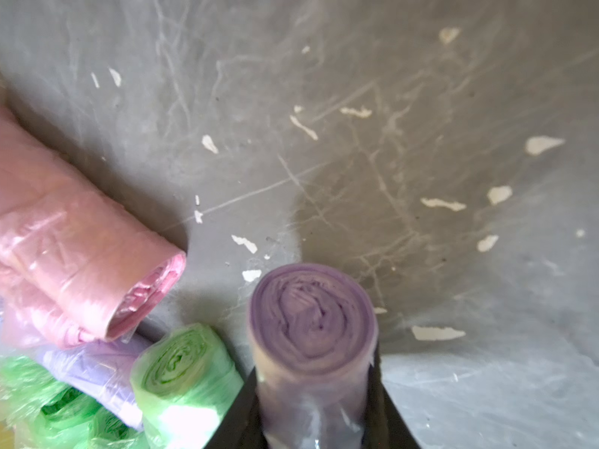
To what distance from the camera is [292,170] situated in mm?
79

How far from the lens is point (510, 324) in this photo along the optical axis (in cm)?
7.6

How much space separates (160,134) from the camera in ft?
0.297

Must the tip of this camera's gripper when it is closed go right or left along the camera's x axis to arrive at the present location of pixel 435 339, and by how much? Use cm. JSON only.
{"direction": "right", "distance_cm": 4.4}

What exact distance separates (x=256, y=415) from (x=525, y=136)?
0.098m

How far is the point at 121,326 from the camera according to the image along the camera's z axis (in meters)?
0.097

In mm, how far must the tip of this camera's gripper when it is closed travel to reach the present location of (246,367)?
52

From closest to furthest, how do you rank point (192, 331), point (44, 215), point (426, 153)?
1. point (426, 153)
2. point (44, 215)
3. point (192, 331)

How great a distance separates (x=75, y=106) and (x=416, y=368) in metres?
0.159

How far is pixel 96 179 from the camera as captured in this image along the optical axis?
110mm

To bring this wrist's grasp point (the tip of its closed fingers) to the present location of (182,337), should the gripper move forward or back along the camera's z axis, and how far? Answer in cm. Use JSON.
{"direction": "forward", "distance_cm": 2.6}

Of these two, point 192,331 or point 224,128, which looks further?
point 192,331

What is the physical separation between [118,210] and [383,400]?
108 mm

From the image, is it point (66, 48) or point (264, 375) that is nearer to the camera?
point (264, 375)

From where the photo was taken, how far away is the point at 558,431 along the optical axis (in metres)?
0.086

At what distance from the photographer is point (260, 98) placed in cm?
7.3

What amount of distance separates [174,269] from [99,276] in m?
0.028

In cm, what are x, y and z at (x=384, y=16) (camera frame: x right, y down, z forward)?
(1.9, -4.4, 5.7)

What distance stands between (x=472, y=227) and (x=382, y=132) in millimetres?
35

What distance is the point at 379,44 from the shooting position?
0.059 meters

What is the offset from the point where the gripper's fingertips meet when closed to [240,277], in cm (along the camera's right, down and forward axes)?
(-2.8, -3.1, 1.2)

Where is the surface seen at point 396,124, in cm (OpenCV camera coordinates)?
(2.5, -2.4, 6.4)

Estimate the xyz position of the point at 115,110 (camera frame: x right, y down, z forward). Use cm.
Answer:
(-6.6, -3.8, 9.3)

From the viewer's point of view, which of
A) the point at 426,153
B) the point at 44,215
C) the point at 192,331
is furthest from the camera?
the point at 192,331

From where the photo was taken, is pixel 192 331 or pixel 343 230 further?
pixel 192 331

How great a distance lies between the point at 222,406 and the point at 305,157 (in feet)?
0.321

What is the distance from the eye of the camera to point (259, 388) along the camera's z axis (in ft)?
0.238
